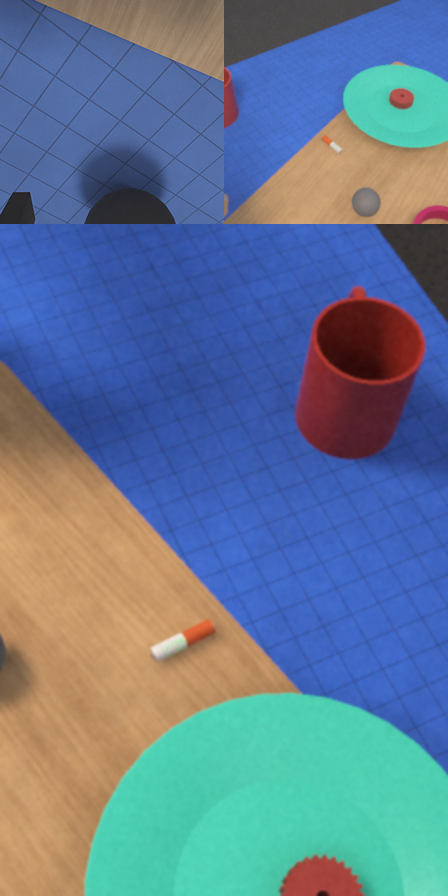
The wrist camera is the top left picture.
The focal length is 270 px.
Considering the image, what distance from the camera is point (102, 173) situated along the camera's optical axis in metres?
0.174

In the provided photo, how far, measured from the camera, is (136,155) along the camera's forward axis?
168 mm

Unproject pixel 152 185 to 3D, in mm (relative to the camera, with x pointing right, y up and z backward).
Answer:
(27, -49, -179)

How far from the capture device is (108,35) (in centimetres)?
13.5

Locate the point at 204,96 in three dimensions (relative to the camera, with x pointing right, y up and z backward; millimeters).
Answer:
(51, 9, -151)

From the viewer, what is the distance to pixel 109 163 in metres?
0.170

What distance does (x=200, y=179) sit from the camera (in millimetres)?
178

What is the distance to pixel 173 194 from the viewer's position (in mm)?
183

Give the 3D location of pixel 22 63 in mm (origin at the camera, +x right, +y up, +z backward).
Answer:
(-46, 25, -140)

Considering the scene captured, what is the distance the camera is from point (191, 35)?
13.4 cm

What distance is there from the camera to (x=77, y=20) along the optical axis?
13.1 centimetres

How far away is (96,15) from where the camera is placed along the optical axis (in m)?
0.129
